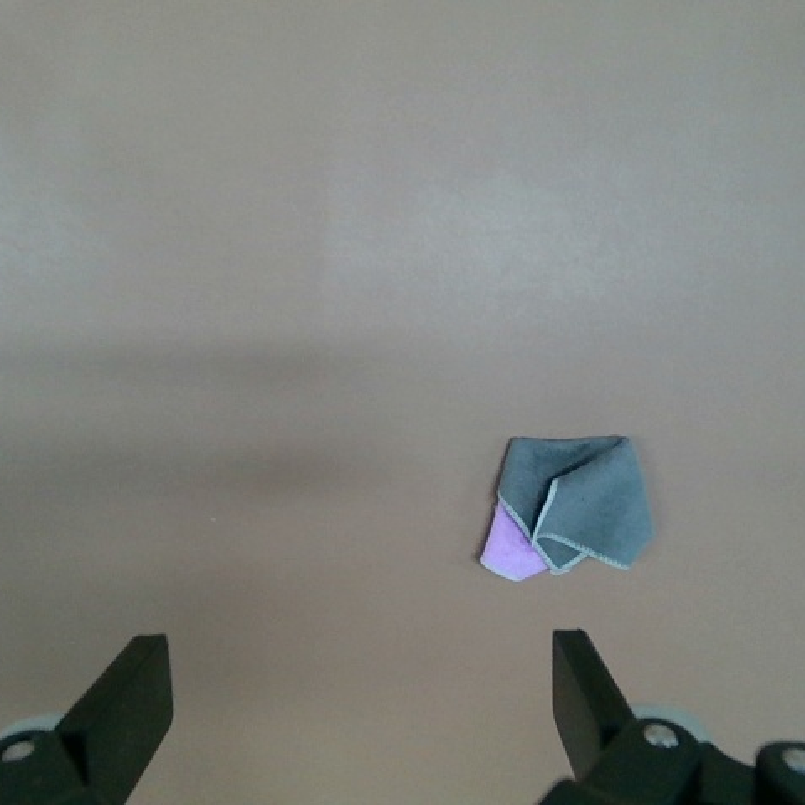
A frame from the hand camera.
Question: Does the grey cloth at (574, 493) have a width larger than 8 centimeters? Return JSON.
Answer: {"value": true}

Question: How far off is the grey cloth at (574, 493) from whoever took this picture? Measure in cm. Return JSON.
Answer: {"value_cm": 56.1}

